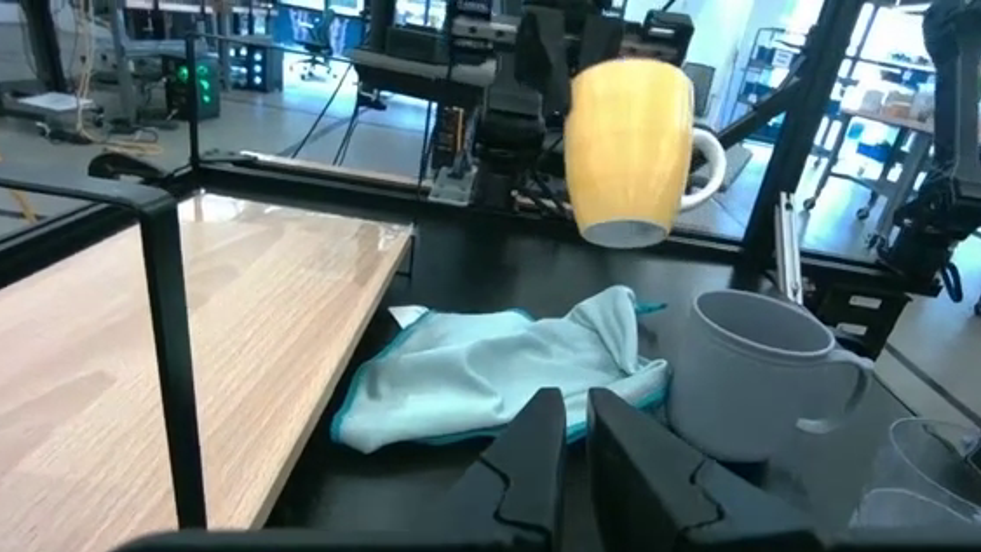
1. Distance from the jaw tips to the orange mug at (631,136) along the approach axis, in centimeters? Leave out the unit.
26.6
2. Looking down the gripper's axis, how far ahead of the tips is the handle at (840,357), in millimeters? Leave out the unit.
224
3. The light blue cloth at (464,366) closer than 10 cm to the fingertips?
No
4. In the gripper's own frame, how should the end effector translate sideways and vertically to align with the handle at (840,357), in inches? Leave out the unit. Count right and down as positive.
7.3, 3.4
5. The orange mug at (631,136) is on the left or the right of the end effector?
right
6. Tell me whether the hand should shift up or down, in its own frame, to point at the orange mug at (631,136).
up
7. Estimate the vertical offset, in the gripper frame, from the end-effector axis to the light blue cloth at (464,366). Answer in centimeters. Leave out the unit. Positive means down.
9.3
